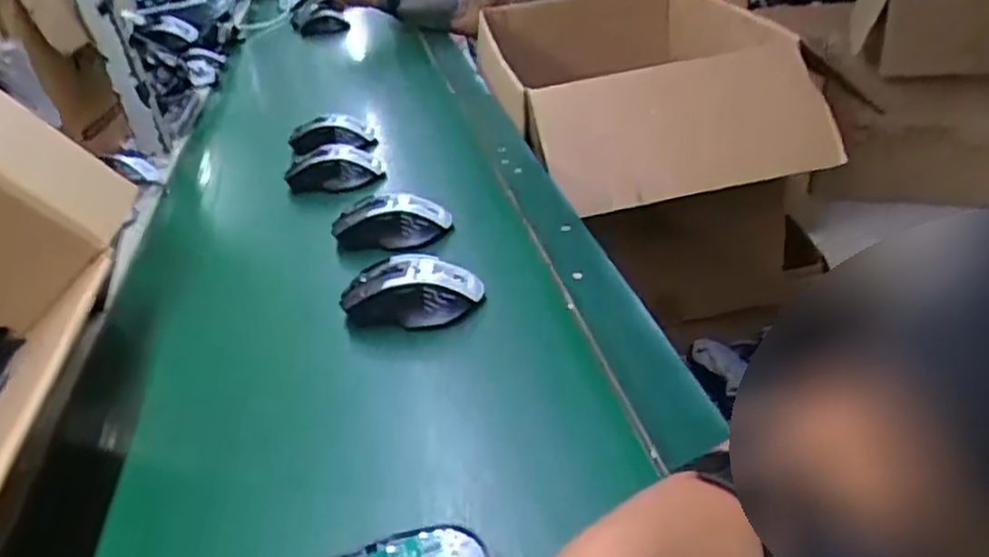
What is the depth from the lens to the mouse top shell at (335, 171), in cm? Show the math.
Opposite edges: (284, 174), (386, 173)
True size across the line of sight ≈ 12.2 cm
Size in pixels = √((386 - 284)² + (174 - 173)²) = 102 px
Focal length ≈ 720 px
Distance = focal length · true size / size in pixels = 720 · 12.2 / 102 = 86.1 cm
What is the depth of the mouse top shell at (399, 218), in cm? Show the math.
Opposite edges: (332, 224), (453, 224)
True size across the line of sight ≈ 12.0 cm
Size in pixels = 453 - 332 = 121 px
Distance = focal length · true size / size in pixels = 720 · 12.0 / 121 = 71.4 cm
